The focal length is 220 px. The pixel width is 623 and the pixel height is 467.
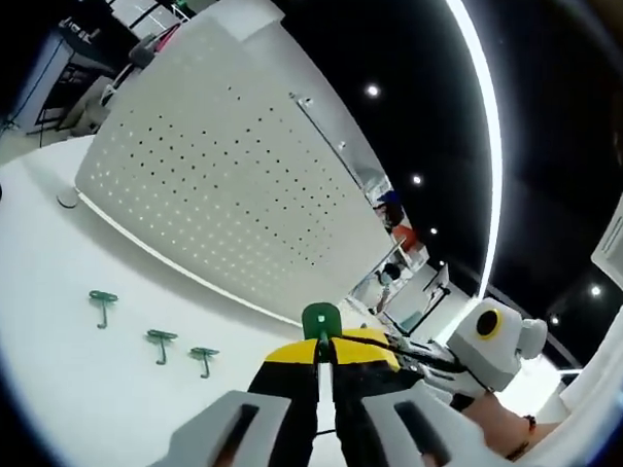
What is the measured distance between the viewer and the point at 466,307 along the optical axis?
4.496 m

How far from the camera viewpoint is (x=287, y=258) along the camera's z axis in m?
0.468

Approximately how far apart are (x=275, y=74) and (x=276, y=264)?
268.6cm

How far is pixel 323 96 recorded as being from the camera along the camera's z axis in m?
2.574

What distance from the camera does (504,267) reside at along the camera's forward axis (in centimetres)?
299.4

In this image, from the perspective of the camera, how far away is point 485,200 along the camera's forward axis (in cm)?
245.5

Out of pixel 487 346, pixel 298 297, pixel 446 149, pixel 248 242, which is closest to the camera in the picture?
pixel 487 346

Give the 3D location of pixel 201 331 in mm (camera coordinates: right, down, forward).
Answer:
(-178, 155, 290)

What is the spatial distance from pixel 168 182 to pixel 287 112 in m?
0.229

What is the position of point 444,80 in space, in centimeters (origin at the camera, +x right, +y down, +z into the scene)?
(140.4, -166.7, 158.1)

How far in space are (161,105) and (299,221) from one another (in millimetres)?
340

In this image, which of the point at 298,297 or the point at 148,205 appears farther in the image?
the point at 298,297

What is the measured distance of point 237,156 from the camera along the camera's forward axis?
0.328m

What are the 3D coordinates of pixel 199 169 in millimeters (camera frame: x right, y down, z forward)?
(-182, -104, 308)

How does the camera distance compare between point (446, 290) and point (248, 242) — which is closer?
point (248, 242)

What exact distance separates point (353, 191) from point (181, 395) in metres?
0.473

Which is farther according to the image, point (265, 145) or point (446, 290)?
point (446, 290)

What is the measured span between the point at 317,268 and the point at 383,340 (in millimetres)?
384

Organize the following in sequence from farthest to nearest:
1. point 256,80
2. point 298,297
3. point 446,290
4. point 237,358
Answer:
point 446,290, point 298,297, point 237,358, point 256,80

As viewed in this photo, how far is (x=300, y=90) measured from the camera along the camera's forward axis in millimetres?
2396

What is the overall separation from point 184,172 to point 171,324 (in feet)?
0.771

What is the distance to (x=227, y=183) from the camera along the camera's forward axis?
34.1 cm

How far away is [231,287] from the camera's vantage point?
0.439 m
